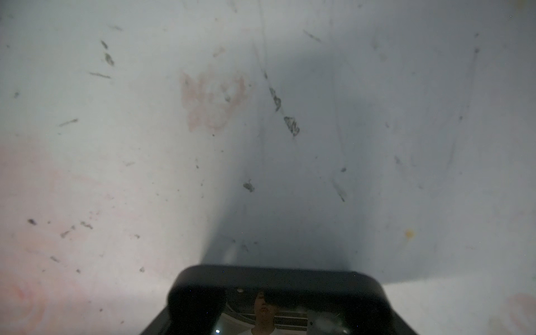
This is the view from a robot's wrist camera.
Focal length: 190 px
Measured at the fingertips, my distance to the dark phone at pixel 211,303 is 3.0cm.
